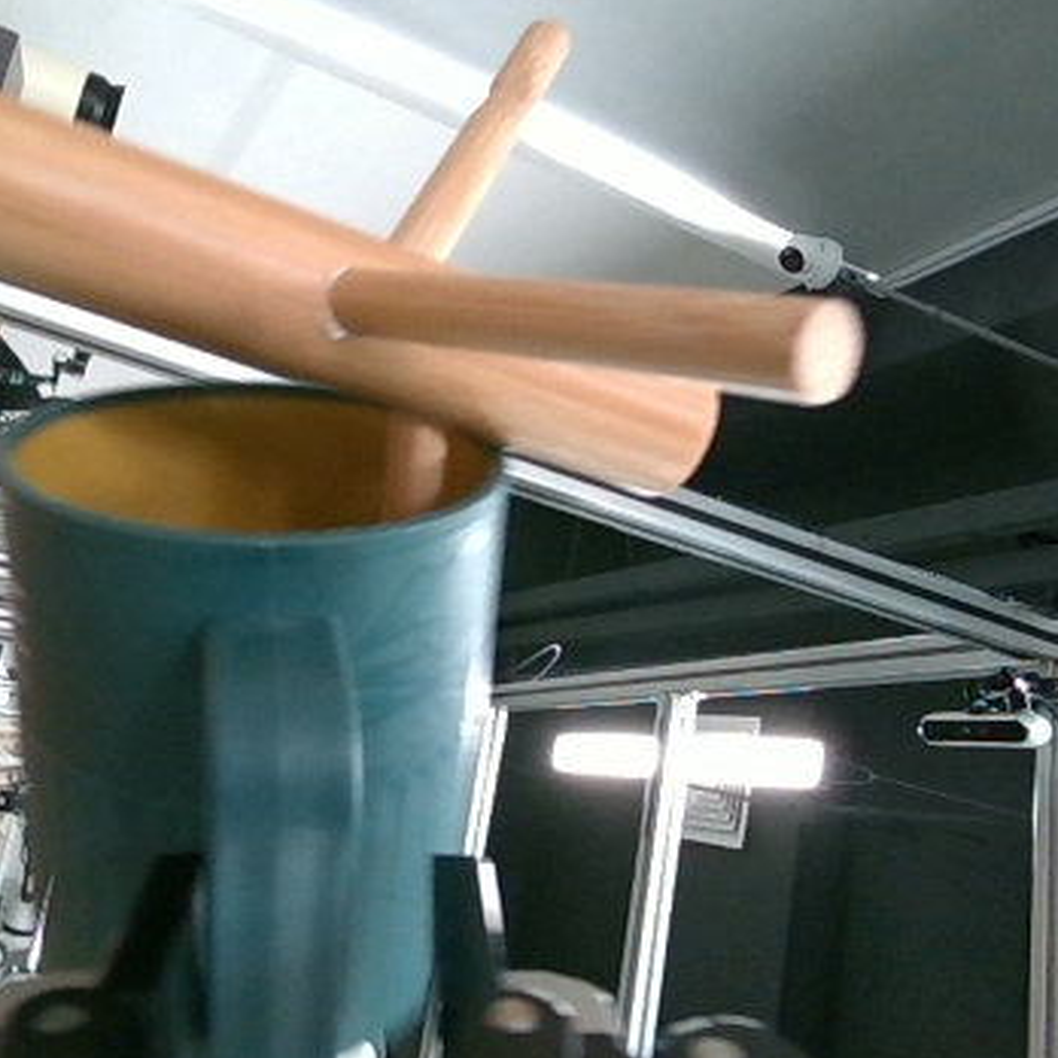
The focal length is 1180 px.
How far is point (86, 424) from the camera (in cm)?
18.1
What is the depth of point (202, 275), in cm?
16.6
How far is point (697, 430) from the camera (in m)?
0.19
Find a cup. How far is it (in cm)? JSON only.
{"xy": [253, 658], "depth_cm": 13.3}
